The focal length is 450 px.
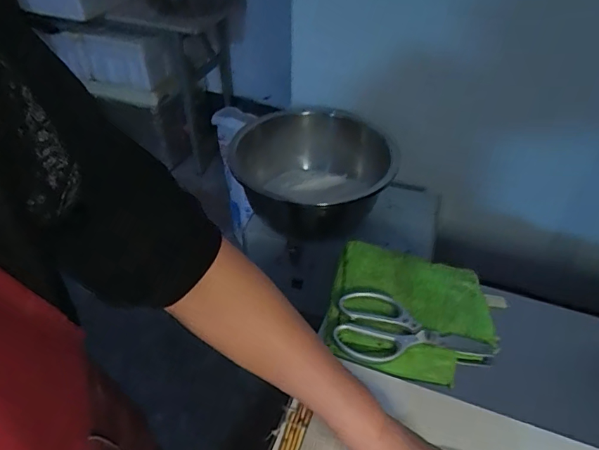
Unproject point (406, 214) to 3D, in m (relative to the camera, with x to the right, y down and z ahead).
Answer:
(0.294, -0.028, 1.221)

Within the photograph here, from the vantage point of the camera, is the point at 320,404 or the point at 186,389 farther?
the point at 186,389

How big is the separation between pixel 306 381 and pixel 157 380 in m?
1.066

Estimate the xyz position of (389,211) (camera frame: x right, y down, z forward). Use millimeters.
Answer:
(244, -35, 1203)

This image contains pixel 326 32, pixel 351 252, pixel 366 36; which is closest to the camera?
pixel 351 252

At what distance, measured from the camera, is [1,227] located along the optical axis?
8.23 inches

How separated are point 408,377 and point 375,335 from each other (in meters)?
0.066

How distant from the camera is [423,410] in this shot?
1.655 ft

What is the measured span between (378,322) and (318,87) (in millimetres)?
954

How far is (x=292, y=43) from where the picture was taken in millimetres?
1324

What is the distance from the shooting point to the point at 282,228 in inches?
42.56

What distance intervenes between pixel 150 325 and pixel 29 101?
3.522 ft

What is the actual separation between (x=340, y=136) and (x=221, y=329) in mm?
946

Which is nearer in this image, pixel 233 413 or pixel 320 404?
pixel 320 404

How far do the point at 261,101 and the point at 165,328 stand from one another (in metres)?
1.381

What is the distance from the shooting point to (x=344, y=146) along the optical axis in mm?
1225

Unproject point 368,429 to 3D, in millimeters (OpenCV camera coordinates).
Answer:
(57, 170, 369)

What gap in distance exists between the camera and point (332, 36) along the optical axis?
1.095m

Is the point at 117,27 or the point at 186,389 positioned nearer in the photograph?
the point at 186,389

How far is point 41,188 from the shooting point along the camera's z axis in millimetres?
224

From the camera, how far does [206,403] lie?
1309 millimetres

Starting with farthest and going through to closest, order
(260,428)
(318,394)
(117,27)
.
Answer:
(117,27) > (260,428) > (318,394)

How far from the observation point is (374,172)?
1198 millimetres
